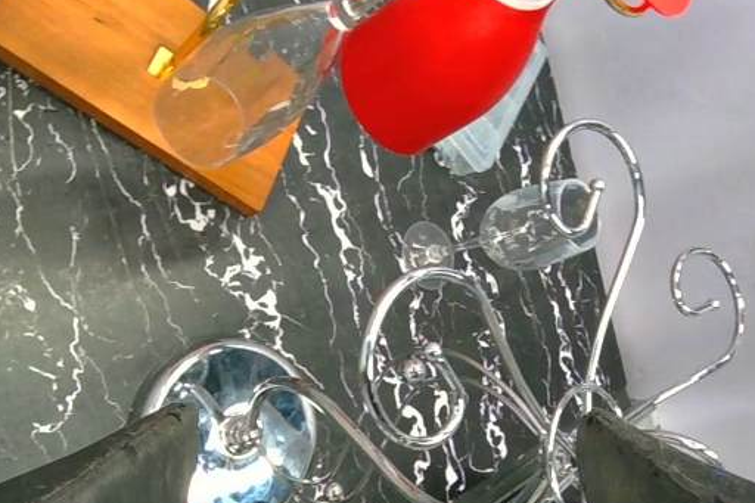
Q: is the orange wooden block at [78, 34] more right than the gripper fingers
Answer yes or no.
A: no
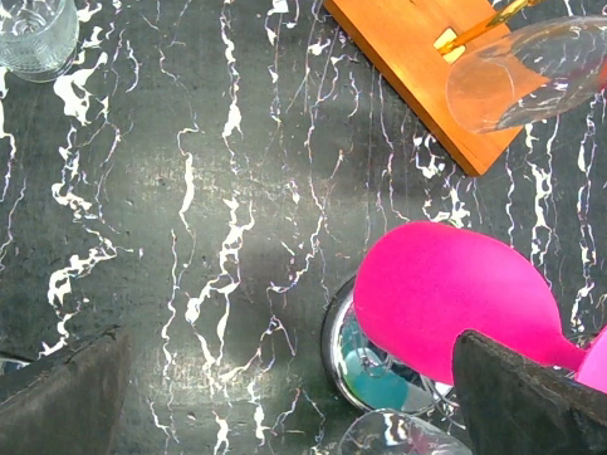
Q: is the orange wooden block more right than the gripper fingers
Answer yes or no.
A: yes
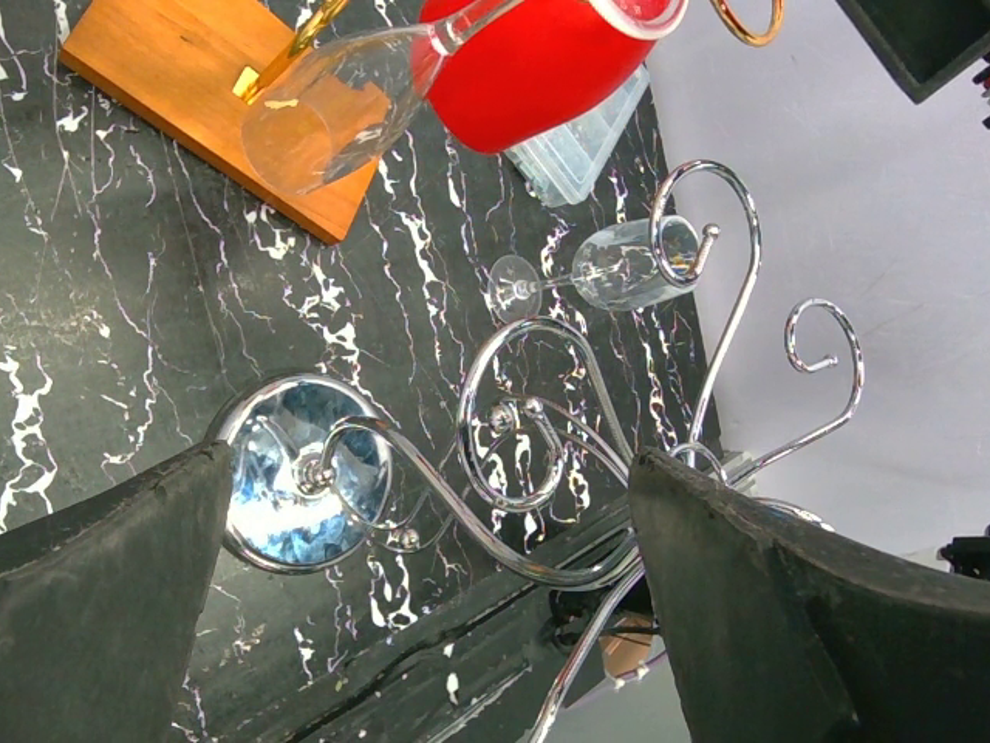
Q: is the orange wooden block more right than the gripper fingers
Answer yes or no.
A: no
